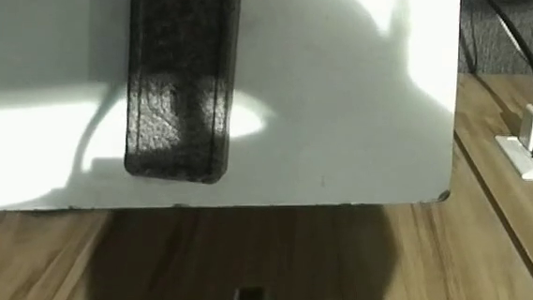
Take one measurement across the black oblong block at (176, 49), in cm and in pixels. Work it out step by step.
Physical size ≈ 5.6 cm
Edges: (129, 46), (236, 53)
Apparent size = √((236 - 129)² + (53 - 46)²) = 107 px
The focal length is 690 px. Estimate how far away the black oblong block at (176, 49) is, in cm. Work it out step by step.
Distance from the camera = focal length · physical size / apparent size = 690 · 5.6 / 107 = 36.1 cm
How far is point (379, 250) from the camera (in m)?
0.695
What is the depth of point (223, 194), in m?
0.379
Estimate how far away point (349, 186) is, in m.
0.375
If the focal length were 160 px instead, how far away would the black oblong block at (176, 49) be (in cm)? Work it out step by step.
Distance from the camera = focal length · physical size / apparent size = 160 · 5.6 / 107 = 8.4 cm
